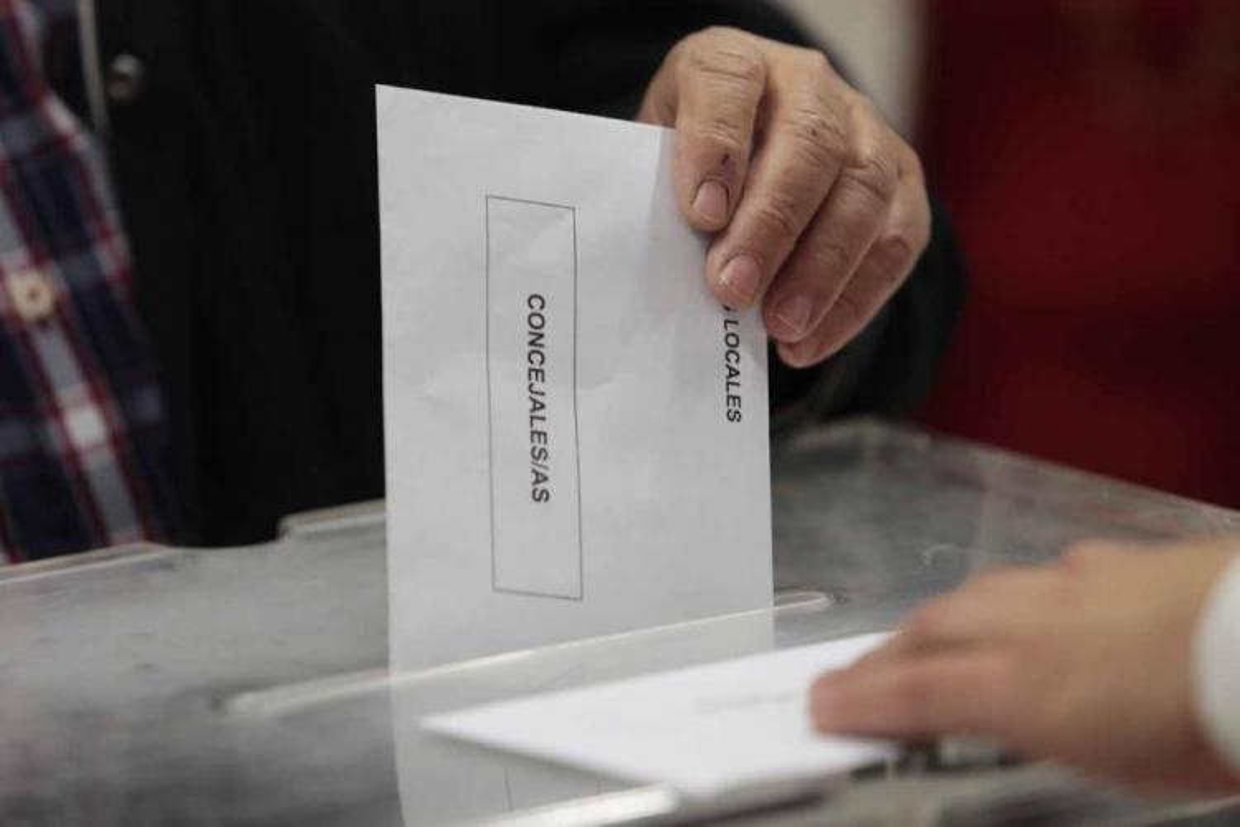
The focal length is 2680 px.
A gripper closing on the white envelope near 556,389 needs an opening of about 107 millimeters.
